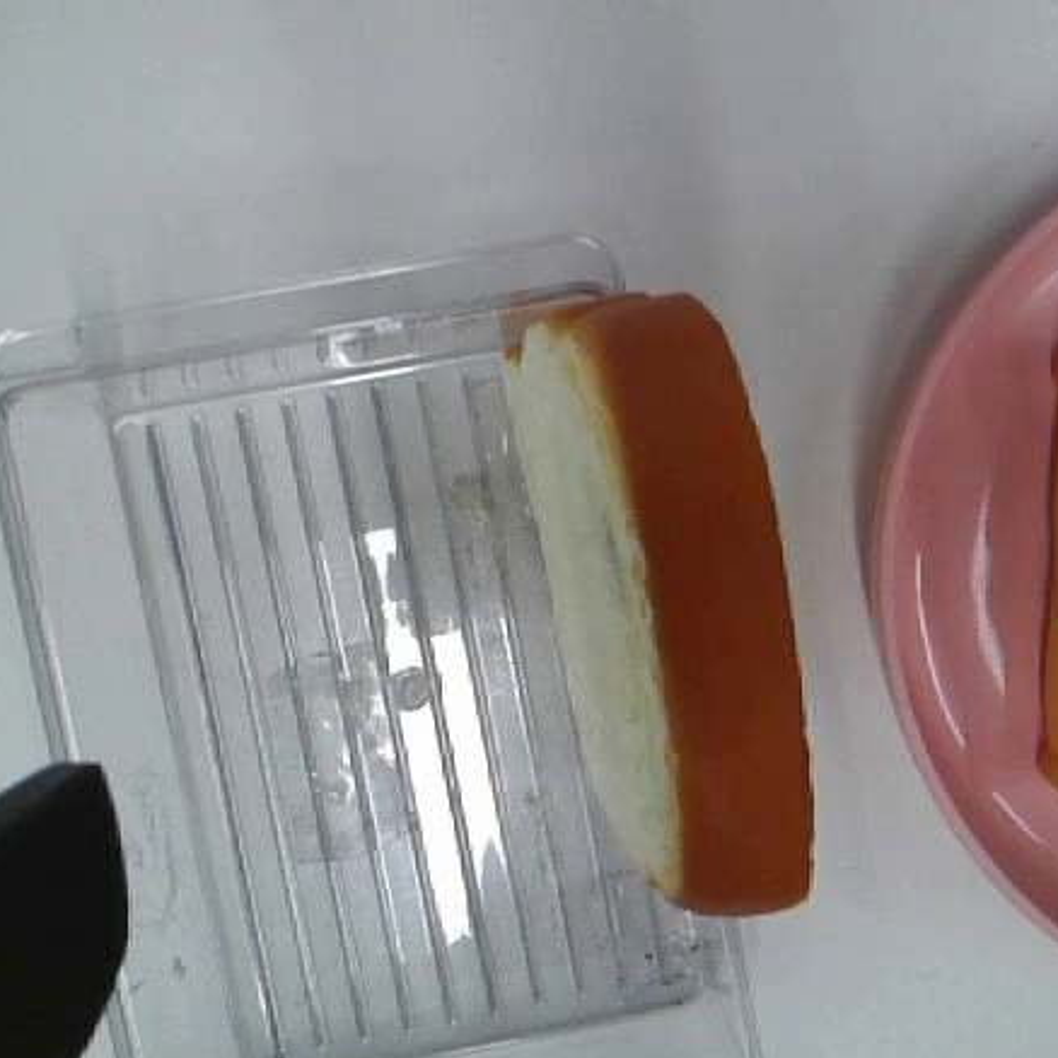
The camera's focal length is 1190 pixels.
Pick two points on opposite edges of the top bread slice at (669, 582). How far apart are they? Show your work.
Physical size ≈ 9.3 cm
Endpoints: (607, 298), (741, 913)
Size in pixels = √((741 − 607)² + (913 − 298)²) = 629 px
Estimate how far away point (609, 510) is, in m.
0.168
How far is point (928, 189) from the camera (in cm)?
29.3
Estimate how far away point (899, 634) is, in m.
0.285
